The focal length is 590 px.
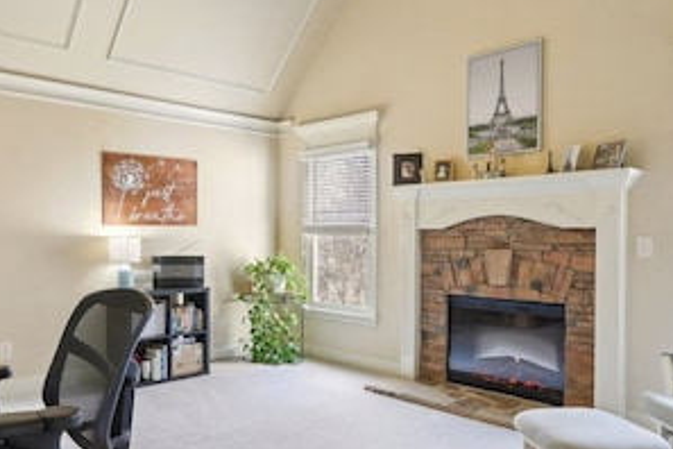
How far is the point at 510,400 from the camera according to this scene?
431 centimetres

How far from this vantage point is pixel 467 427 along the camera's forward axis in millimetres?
3787

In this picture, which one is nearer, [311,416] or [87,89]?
[311,416]

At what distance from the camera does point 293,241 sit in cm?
596

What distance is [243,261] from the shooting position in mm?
5787

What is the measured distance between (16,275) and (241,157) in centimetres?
239

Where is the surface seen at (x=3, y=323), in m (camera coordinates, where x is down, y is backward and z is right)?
(0.74, -4.14, -2.49)

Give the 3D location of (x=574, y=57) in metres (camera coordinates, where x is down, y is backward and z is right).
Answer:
(-1.09, -4.12, 1.55)

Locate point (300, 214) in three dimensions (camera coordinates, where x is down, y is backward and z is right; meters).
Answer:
(-0.09, -5.92, -0.39)

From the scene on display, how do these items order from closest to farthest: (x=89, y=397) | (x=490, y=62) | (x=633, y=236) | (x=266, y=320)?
(x=89, y=397), (x=633, y=236), (x=490, y=62), (x=266, y=320)

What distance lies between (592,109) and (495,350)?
6.02 feet

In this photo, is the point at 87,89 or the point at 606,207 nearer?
the point at 606,207

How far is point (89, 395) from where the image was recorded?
5.98ft

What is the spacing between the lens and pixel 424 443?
3.47m

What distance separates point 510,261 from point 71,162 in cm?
347

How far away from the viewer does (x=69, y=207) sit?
4.53m

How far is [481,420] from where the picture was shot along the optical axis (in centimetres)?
390

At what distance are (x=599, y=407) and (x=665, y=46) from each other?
2234 mm

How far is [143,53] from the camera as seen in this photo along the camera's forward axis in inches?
186

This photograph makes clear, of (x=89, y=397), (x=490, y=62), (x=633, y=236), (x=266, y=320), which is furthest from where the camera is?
(x=266, y=320)

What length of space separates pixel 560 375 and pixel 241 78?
144 inches

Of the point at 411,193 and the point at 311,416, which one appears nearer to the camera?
the point at 311,416

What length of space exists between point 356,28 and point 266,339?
2969 mm
